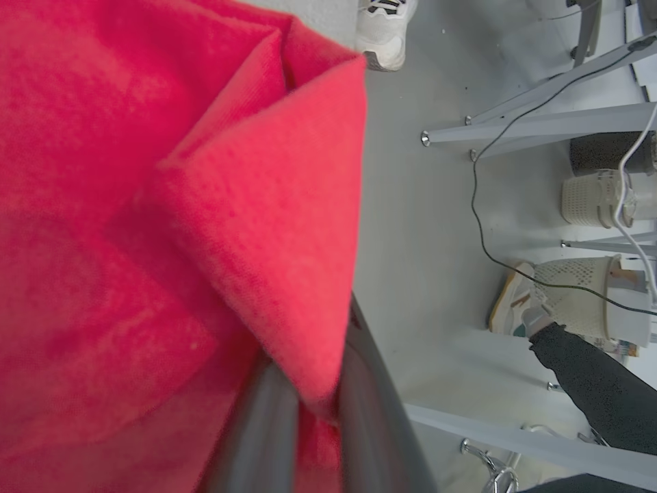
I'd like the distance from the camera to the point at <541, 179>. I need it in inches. approx. 63.4 in
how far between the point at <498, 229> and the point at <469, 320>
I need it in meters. approx. 0.387 m
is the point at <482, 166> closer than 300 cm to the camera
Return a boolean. true
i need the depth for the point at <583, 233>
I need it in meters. approx. 1.964 m
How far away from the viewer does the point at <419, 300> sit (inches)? approx. 42.4 in
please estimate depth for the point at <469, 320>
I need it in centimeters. approx. 125.4 cm
